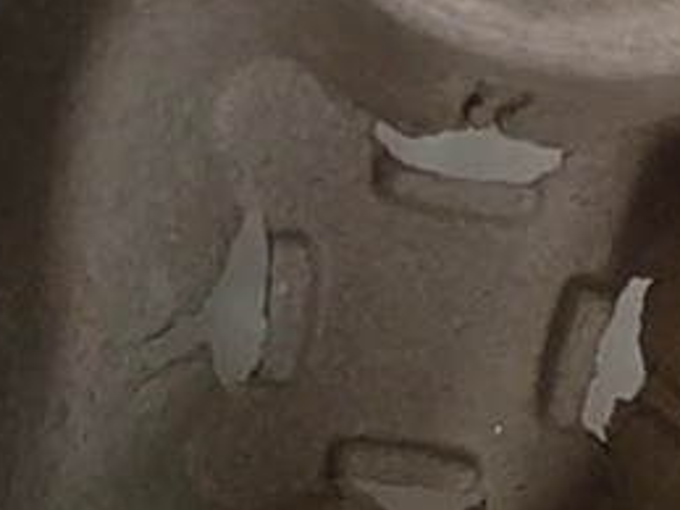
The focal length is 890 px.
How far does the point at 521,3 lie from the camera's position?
0.063m

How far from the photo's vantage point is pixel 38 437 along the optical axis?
0.272 ft

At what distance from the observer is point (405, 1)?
64 millimetres

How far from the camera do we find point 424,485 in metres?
0.135

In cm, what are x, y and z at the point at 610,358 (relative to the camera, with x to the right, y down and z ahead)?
(4.0, 1.5, 12.5)

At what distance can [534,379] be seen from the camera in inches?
5.13

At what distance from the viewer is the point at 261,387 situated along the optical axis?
0.132 metres

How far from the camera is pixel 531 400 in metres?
0.131

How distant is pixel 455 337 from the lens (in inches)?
5.08

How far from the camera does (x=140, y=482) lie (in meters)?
0.110
